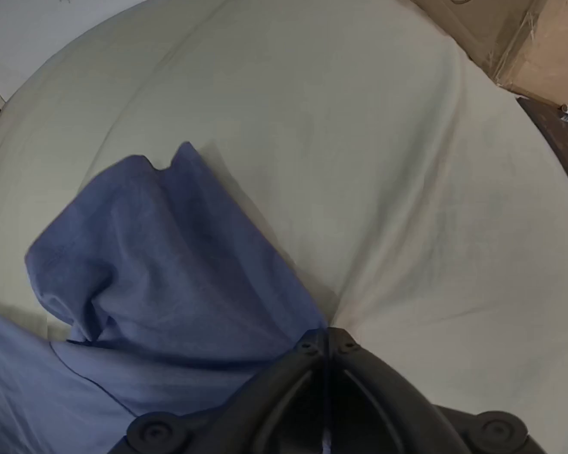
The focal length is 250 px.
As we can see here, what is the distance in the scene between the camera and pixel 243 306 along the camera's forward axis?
0.110 meters

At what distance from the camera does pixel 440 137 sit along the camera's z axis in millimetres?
141

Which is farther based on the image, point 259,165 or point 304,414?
point 259,165

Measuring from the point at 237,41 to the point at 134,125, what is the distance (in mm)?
137

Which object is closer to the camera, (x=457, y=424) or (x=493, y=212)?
(x=457, y=424)

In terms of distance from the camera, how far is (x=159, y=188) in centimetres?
12.5

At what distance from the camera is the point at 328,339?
3.65 inches

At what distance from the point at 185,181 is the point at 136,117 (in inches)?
4.20

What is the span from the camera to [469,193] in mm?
124

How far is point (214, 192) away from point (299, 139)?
0.062m

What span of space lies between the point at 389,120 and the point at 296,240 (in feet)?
0.355

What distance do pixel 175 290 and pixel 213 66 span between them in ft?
0.647

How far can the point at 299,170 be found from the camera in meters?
0.139

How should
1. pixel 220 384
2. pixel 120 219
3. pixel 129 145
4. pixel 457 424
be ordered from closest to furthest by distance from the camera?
1. pixel 457 424
2. pixel 220 384
3. pixel 120 219
4. pixel 129 145

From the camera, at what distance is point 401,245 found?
0.117 meters

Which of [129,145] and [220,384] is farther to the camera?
[129,145]

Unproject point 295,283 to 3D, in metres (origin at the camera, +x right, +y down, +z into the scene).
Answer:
(0.005, 0.026, 0.111)

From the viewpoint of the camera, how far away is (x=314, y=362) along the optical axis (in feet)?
0.253

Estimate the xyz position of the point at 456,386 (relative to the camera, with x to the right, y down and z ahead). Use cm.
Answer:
(8.5, 8.4, 8.6)

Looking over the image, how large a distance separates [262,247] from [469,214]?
12.4cm

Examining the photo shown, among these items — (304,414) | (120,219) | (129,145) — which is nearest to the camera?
(304,414)

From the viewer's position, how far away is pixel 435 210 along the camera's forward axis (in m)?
0.122

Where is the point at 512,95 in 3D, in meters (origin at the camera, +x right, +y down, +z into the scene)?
(0.252, -0.156, 0.167)
